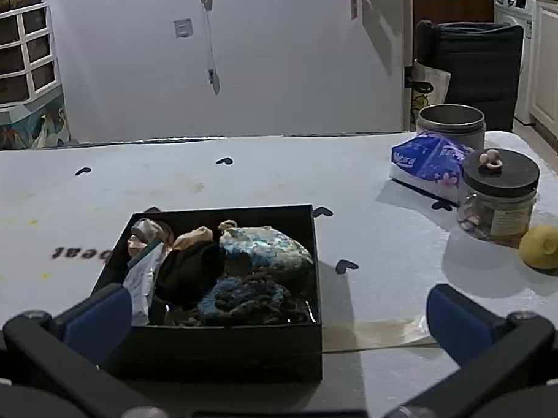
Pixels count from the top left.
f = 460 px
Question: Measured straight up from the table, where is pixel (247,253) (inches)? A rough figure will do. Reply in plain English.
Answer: Measured up from the table, pixel (247,253) is at 3 inches.

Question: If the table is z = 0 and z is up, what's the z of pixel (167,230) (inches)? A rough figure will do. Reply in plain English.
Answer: Relative to the table, the height of pixel (167,230) is 2 inches.

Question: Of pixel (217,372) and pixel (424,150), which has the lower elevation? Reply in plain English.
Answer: Of pixel (217,372) and pixel (424,150), pixel (217,372) is lower.

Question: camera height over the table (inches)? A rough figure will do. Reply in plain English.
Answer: The camera is 13 inches above the table.

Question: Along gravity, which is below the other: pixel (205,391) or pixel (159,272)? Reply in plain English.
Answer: The one that's lower is pixel (205,391).

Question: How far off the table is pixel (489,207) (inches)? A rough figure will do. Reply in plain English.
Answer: Measured up from the table, pixel (489,207) is at 2 inches.

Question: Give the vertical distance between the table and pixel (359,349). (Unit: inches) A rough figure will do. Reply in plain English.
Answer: Measured up from the table, pixel (359,349) is at 0 inches.

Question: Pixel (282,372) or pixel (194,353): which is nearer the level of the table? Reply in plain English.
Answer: The one that's lower is pixel (282,372).

